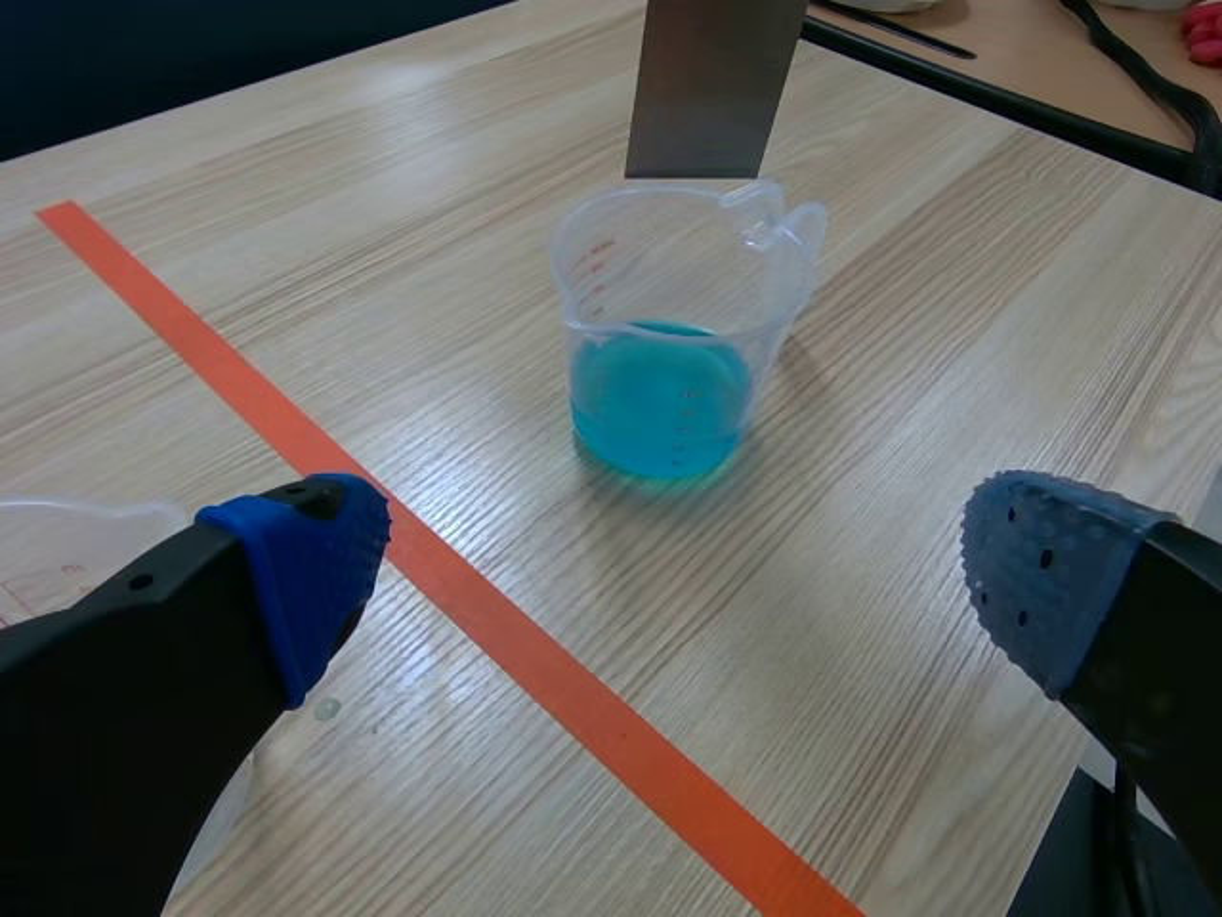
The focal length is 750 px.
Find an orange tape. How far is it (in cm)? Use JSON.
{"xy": [701, 812], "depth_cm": 22.8}
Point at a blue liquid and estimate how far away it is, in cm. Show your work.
Position in the image: (659, 405)
Opposite edges: (571, 399), (749, 399)
Span in the image = 749 − 571 = 178 px
Physical span ≈ 6.9 cm
Depth = focal length × physical span / span in the image = 750 × 6.9 / 178 = 29.1 cm
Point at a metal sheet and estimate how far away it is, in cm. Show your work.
Position in the image: (715, 56)
Opposite edges: (638, 77), (780, 97)
Span in the image = √((780 − 638)² + (97 − 77)²) = 143 px
Physical span ≈ 4.1 cm
Depth = focal length × physical span / span in the image = 750 × 4.1 / 143 = 21.5 cm
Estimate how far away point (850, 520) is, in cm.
30.3
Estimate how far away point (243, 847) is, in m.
0.214
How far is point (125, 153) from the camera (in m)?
0.444
